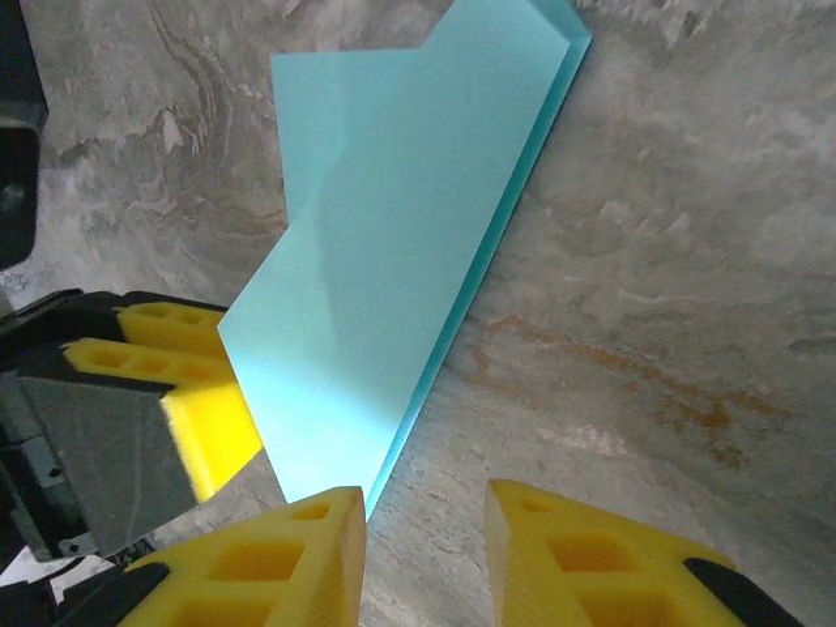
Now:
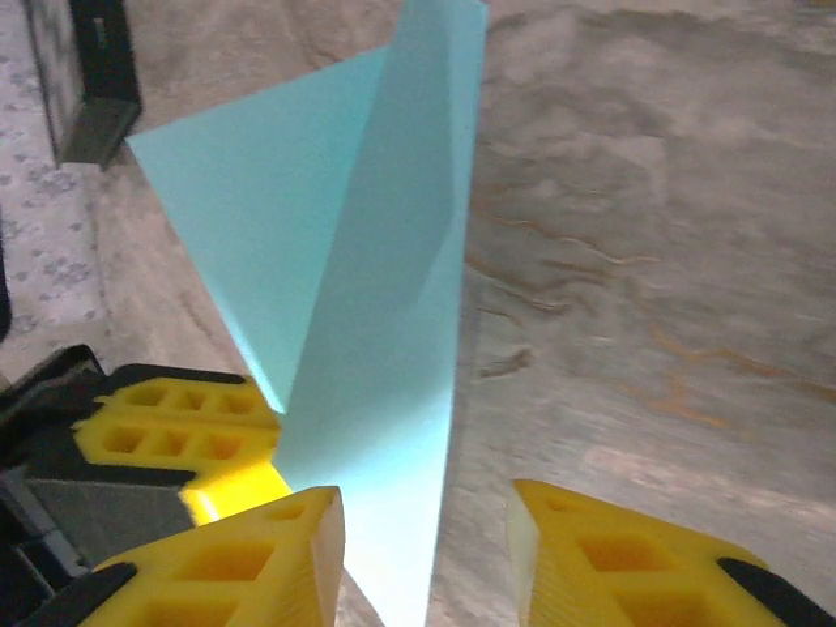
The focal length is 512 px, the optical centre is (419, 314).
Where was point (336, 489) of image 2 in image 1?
on the gripper
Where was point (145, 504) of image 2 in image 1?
moved
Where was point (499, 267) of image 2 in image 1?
hidden
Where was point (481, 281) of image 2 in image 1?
hidden
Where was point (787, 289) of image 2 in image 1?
[553, 250]
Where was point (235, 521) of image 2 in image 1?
on the gripper
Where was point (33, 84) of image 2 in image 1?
out of view
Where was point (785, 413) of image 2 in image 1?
[566, 377]
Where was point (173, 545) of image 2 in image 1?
on the gripper
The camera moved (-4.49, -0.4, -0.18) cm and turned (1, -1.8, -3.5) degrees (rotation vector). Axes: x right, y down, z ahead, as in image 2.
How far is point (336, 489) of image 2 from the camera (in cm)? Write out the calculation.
Match in image 1: it moves with the camera, so can't triangulate
Depth ~ 8.8 cm
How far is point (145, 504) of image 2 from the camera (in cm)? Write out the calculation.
Match in image 1: it moved, so can't triangulate
Depth ~ 11.7 cm
